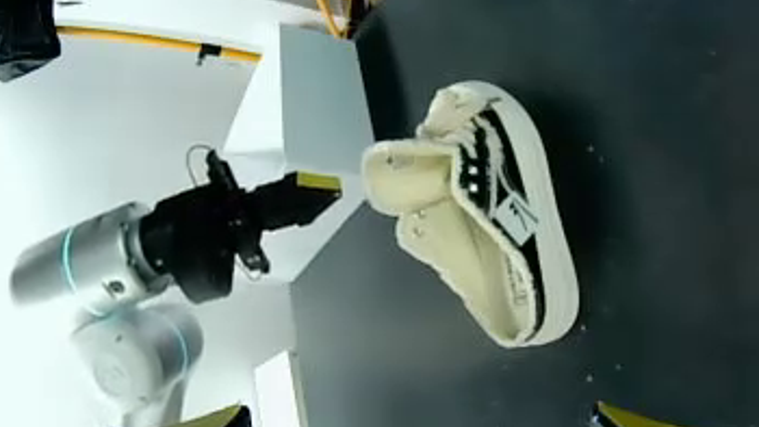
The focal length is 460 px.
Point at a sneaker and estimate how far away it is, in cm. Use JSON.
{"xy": [467, 189], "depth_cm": 33.4}
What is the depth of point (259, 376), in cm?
153.9
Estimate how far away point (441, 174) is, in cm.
38.1
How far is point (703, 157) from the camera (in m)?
0.270
